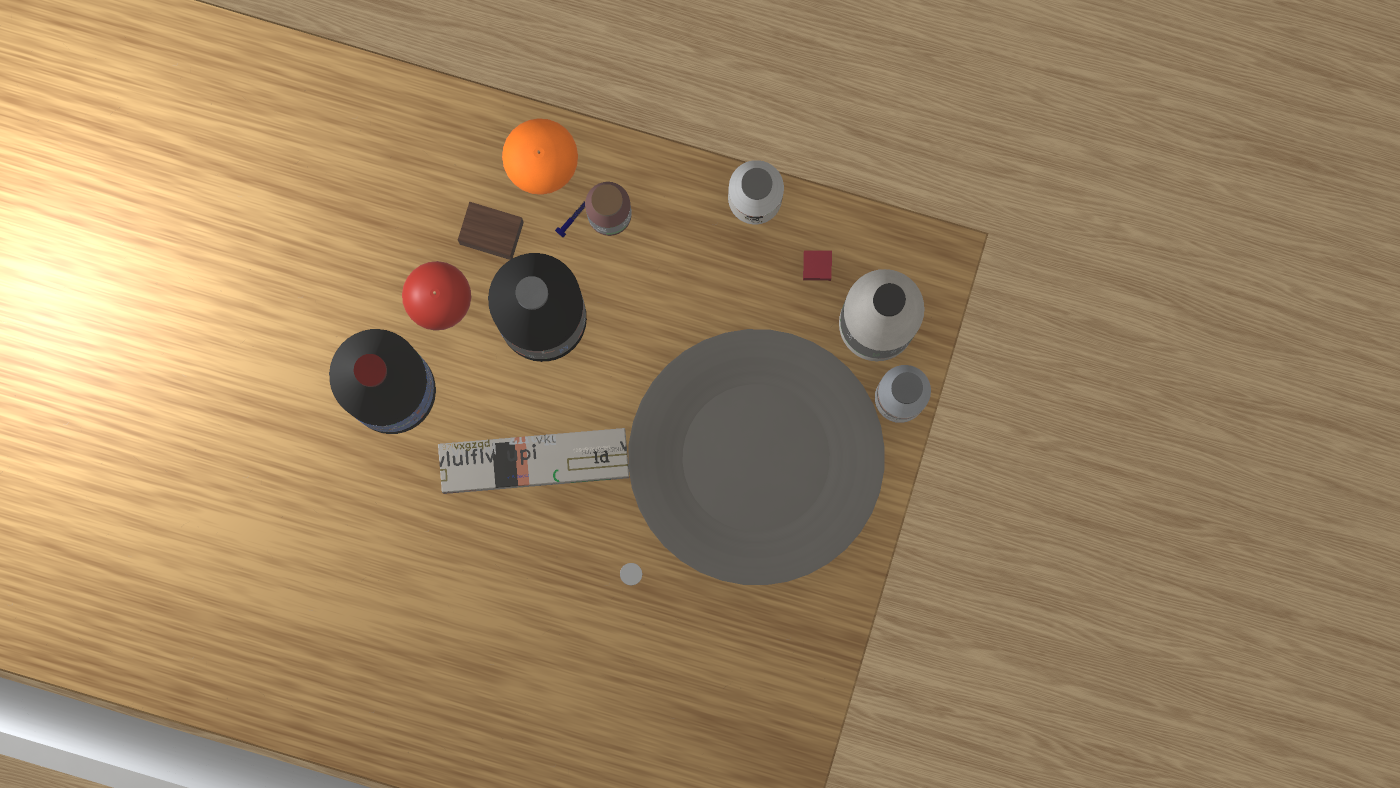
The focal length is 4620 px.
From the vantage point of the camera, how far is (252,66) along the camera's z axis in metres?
4.620

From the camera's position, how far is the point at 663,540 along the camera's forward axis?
4.569m

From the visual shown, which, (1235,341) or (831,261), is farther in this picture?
(1235,341)

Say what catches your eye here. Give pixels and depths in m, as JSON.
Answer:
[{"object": "bottle", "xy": [382, 381], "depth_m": 4.301}]

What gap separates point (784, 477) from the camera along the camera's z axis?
4.591 metres

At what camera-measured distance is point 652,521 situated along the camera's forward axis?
4.571m

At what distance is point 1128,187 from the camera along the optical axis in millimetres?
5485

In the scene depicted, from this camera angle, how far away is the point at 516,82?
5492 millimetres

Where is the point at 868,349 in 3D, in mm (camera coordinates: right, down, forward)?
(163, -43, 4467)

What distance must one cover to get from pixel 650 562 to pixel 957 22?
1.149 meters

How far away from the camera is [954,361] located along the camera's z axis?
215.46 inches

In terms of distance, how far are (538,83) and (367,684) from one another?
1130mm

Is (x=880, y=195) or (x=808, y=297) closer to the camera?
(x=808, y=297)

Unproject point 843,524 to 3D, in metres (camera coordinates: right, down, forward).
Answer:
(0.142, 0.129, 4.576)

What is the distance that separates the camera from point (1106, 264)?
215.74 inches

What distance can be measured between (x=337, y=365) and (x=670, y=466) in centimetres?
40.3

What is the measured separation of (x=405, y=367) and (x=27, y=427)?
0.471 meters
